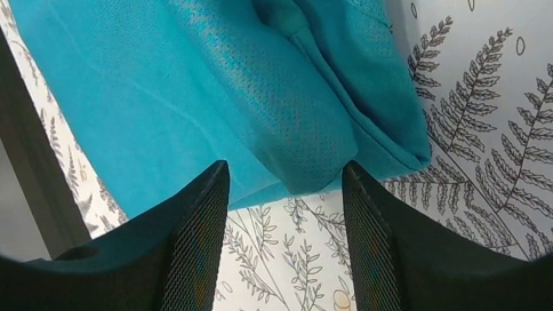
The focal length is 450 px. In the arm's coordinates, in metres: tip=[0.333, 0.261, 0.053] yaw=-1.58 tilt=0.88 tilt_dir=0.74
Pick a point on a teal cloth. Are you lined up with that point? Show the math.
Teal cloth: pixel (198, 5)
Going straight down, the gripper lands at: (284, 171)
Gap right in the image ≈ -0.013 m
Gap up in the image ≈ 0.054 m
Image right, in the arm's axes = (cos(yaw), sin(yaw)) = (cos(-1.58), sin(-1.58)) = (-0.009, -1.000)
Image up, in the arm's axes = (-sin(yaw), cos(yaw)) = (1.000, -0.009)
Move = gap right * image right + gap up * image up = -0.013 * (-0.009, -1.000) + 0.054 * (1.000, -0.009) = (0.054, 0.013) m
Target = tip + move = (0.333, 0.261) + (0.054, 0.013) = (0.387, 0.274) m
Distance to move = sqrt(0.054^2 + 0.013^2) = 0.056 m
Lined up (within 0.02 m)? 0.056 >= 0.02, so no
